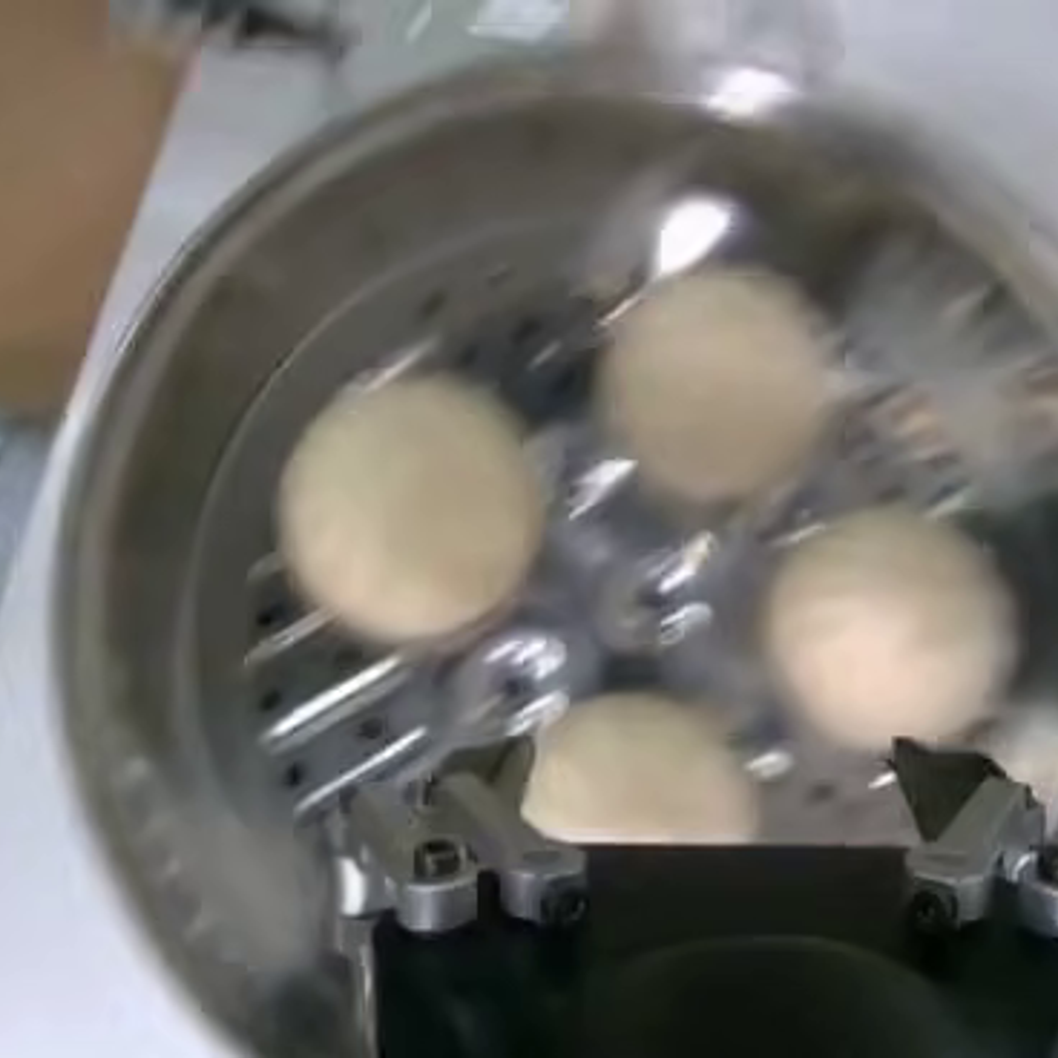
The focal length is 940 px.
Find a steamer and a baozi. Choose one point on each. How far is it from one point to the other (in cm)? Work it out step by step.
Steamer: pixel (145, 461), depth ≈ 23.5 cm
Baozi: pixel (412, 507), depth ≈ 26.3 cm
Difference in the image plane ≈ 6.1 cm
Depth difference = 26.3 − 23.5 = 2.8 cm
Distance = √(difference in the image plane² + depth difference²) = √(6.1² + 2.8²) = 6.7 cm
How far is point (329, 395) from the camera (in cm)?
30.6
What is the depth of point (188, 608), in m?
0.267
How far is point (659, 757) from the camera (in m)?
0.268
